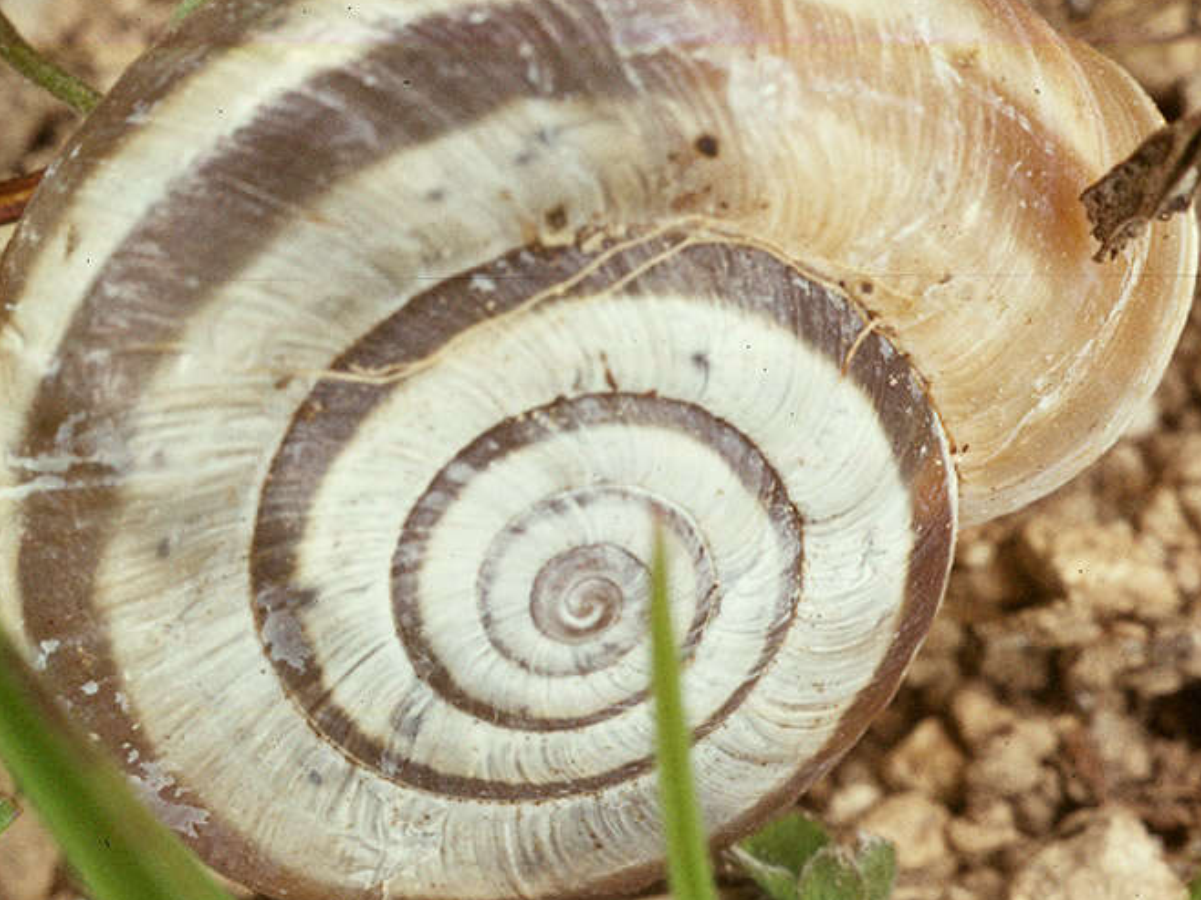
Q1. What's the distance to the snail shell from the camera position? Answer in a sentence.
A1. The camera is 3.3 centimetres from the snail shell.

Q2. In the actual world, the surface at (x=256, y=435) is how far from the snail shell seen at (x=546, y=366)? Tell me briefly.
A2. About 0.4 centimetres, straight-line.

Q3. Does the green leaf seen at (x=845, y=893) lie beyond 9 centimetres of the camera? Reply YES or NO.
A3. NO

Q4. For this image, determine the depth of the surface at (x=256, y=435). Tell me briefly.
A4. Around 3.3 centimetres.

Q5. What's the range from the camera to the surface at (x=455, y=420)? Tell me briefly.
A5. Somewhere near 3.3 centimetres.

Q6. Now find how far the green leaf seen at (x=845, y=893) is from the surface at (x=230, y=773). Tell me briefly.
A6. Close to 1.0 centimetres.

